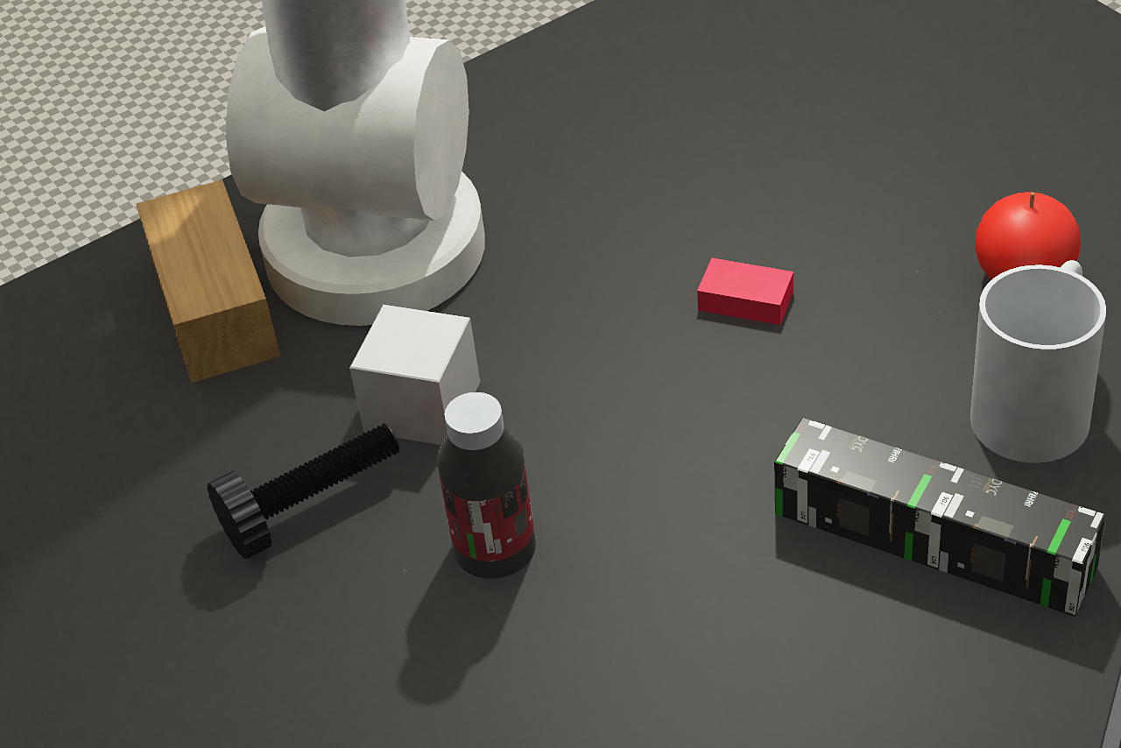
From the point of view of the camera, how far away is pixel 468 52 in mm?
2829

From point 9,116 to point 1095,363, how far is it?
202.8cm

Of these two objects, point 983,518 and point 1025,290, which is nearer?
point 983,518

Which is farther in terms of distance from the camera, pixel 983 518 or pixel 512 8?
pixel 512 8

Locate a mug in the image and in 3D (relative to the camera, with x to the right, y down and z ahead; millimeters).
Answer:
(1035, 380), at (260, 4, 1110)

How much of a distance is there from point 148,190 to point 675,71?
4.499ft

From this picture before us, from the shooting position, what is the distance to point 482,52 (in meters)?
2.83

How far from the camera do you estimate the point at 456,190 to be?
131.7 centimetres

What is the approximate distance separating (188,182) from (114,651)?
163.0cm

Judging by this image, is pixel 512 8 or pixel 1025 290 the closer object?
pixel 1025 290

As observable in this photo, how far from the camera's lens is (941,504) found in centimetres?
108.0

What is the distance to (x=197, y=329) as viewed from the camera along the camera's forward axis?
123.4 centimetres

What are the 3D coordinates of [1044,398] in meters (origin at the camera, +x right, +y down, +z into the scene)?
(0.266, 0.014, 1.119)

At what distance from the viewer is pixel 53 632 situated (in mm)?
1126

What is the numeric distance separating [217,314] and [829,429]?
1.240 ft

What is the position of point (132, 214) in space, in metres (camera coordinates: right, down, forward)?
(-0.555, -0.207, 2.637)

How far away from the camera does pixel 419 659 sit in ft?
3.58

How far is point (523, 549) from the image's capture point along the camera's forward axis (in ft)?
3.68

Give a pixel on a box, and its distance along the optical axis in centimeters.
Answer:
(939, 515), 107.5 centimeters
